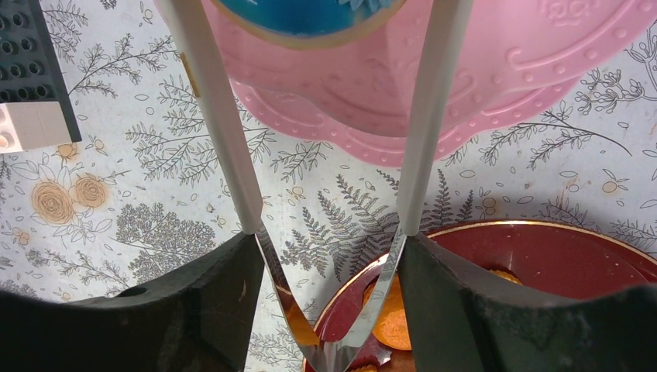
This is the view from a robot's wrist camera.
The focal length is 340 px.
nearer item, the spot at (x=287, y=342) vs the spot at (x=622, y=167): the spot at (x=622, y=167)
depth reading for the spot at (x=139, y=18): 23.5 cm
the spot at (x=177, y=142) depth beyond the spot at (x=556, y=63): 14.3 cm
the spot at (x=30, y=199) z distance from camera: 28.9 cm
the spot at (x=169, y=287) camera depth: 7.9 cm
